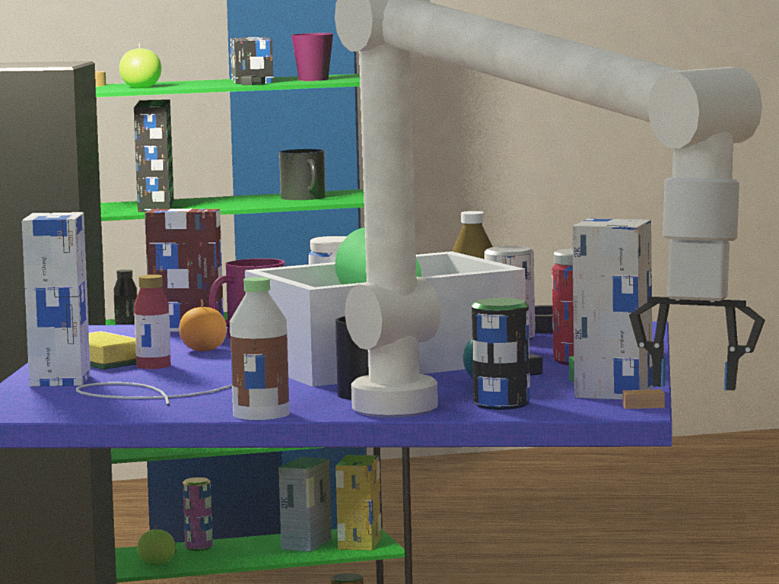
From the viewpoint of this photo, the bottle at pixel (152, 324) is 3.3 m away.
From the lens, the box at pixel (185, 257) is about 3.5 m away.
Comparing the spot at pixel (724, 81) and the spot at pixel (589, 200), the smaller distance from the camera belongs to the spot at pixel (724, 81).
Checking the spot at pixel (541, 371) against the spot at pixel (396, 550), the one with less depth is the spot at pixel (541, 371).
